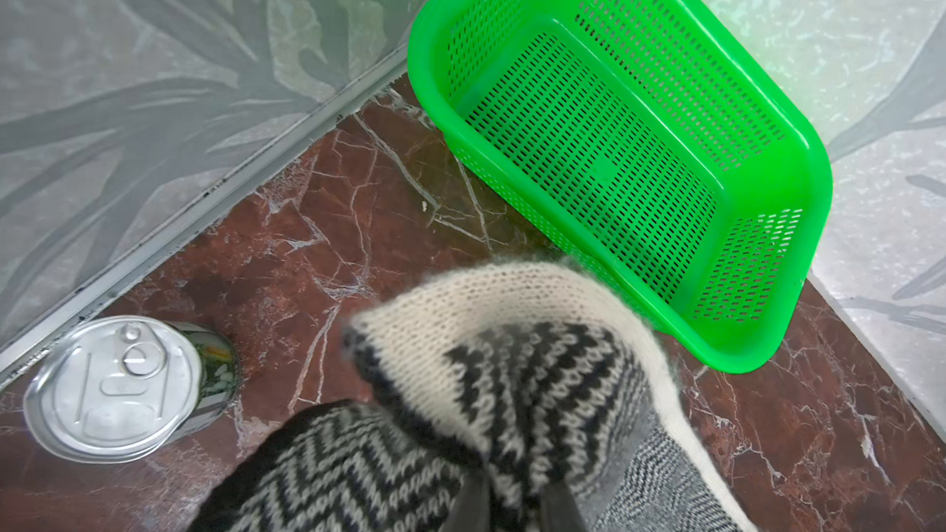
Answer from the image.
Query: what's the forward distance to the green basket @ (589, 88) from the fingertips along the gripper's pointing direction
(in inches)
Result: Approx. 15.1 in.
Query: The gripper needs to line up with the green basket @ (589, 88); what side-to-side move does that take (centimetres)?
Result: 8.1 cm to the right.
